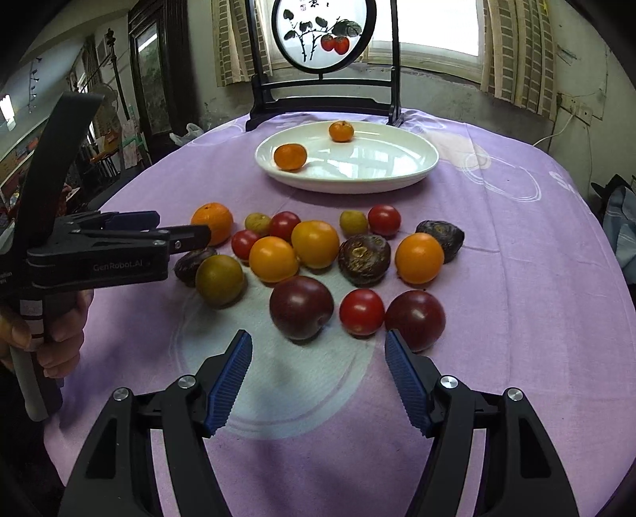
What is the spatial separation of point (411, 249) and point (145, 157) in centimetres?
205.7

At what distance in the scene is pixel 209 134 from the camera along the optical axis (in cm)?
49.7

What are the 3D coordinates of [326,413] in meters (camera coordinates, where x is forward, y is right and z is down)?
(0.126, 0.004, 0.083)

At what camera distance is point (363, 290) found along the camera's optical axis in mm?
157

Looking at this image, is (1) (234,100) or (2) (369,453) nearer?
(2) (369,453)

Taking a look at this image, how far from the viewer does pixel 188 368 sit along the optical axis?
0.483 feet

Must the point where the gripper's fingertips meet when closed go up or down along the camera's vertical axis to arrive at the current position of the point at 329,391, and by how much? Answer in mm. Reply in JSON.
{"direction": "down", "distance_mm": 37}

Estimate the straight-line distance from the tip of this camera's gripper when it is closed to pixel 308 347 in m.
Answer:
0.032

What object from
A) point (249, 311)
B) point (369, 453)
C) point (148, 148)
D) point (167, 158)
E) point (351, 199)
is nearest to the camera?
point (369, 453)

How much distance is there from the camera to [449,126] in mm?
423

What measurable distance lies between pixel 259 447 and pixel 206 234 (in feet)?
0.480

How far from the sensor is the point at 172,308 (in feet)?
0.603

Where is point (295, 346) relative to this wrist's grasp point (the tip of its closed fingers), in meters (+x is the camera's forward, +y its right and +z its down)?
(0.028, -0.017, 0.014)

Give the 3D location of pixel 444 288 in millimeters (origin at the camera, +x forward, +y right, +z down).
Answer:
(178, 100, 14)

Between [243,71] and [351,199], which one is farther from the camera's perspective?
[243,71]

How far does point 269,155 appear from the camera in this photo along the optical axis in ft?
1.062

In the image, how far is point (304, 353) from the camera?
0.154m

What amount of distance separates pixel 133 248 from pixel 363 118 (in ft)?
1.757

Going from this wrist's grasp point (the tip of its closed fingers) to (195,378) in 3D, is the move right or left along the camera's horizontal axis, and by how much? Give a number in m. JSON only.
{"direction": "left", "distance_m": 0.045}

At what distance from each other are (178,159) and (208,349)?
0.446m

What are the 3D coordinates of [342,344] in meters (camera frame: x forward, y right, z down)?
(0.157, 0.015, 0.049)

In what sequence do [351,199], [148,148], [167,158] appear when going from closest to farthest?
[351,199], [167,158], [148,148]

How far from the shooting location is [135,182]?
0.375 meters

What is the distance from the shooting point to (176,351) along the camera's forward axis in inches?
6.16

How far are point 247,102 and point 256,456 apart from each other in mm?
1566

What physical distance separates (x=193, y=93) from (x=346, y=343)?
1.799m

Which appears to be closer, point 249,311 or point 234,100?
point 249,311
